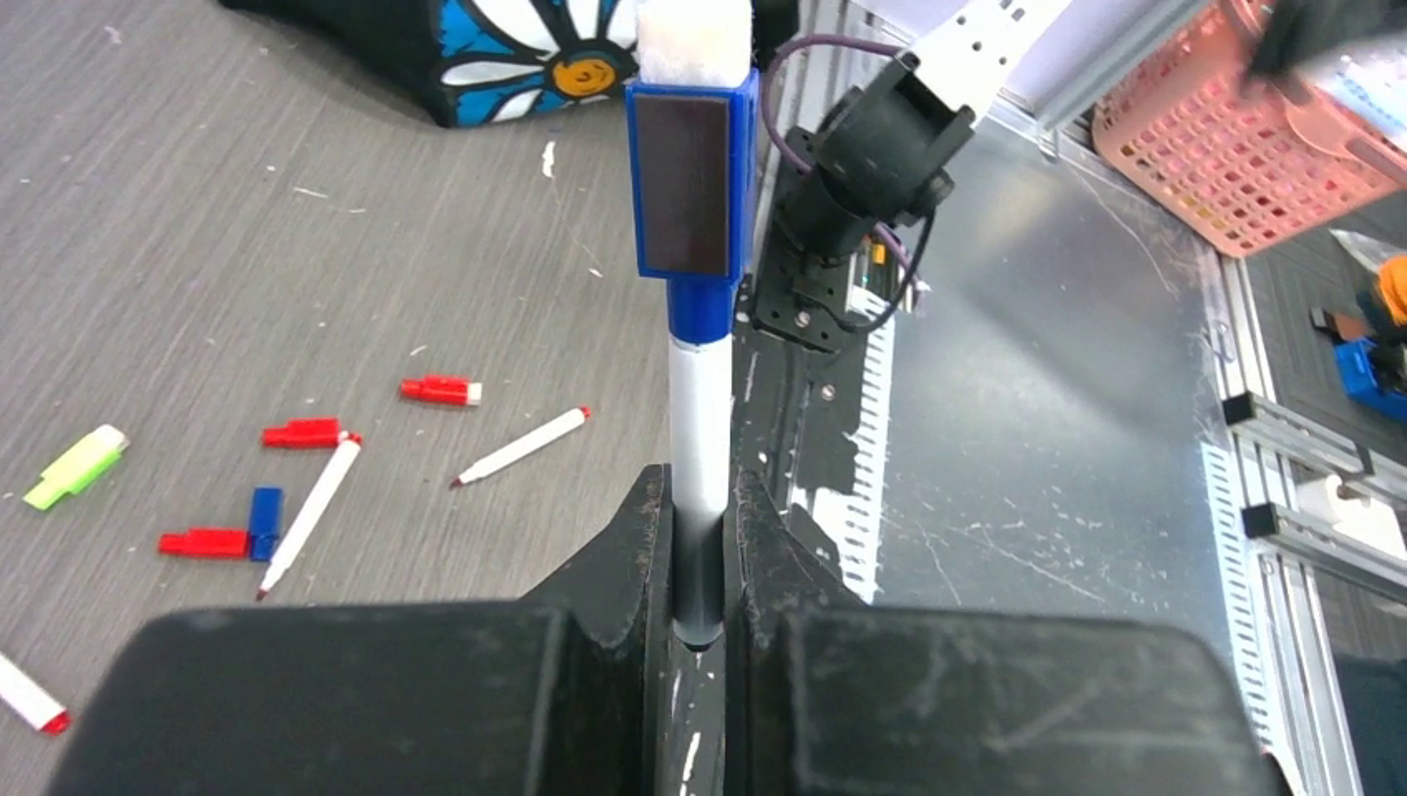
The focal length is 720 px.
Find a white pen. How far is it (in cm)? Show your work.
Location: (550, 431)
Edge pixels: (450, 486), (590, 410)
Span in pixels = √((590 − 450)² + (486 − 410)²) = 159 px
Real span ≈ 8.7 cm
Distance from the camera = focal length × real span / span in pixels = 720 × 8.7 / 159 = 39.4 cm
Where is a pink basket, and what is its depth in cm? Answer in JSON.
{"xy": [1258, 165], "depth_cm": 69.8}
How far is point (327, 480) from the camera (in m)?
0.349
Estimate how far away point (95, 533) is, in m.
0.311
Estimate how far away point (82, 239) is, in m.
0.353
